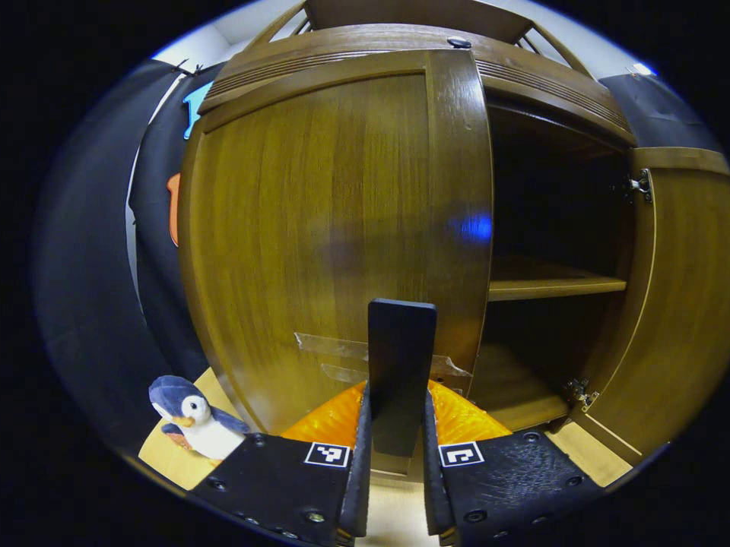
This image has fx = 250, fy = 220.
Relative to the camera, the point at (506,410) sits at a depth of 12.2 inches.
The point at (374,287) lies at roughly 6.0 inches from the camera.
In the real scene, the point at (376,241) and the point at (384,228) are separated by 0.4 inches, point to point.
